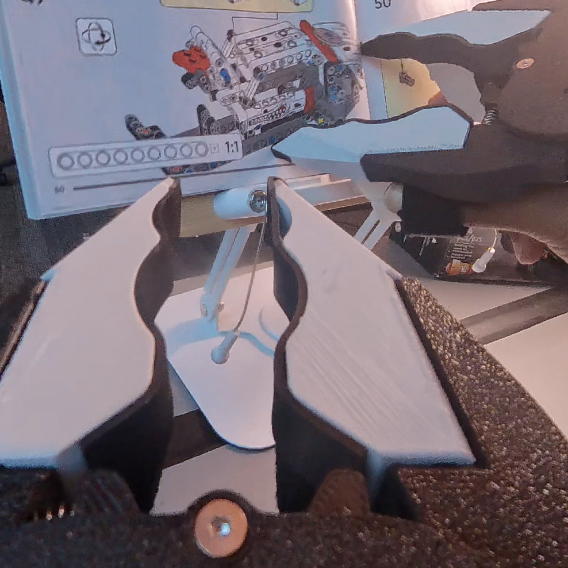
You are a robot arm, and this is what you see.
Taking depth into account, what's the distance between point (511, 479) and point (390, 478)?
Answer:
That's roughly 0.6 in.
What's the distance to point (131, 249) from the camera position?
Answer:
About 3.9 in from the camera.
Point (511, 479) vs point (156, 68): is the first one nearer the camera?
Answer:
Yes
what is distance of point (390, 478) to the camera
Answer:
Roughly 2.7 in.
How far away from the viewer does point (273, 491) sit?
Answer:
Roughly 11.4 in from the viewpoint.
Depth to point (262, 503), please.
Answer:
Estimated at 11.1 in.
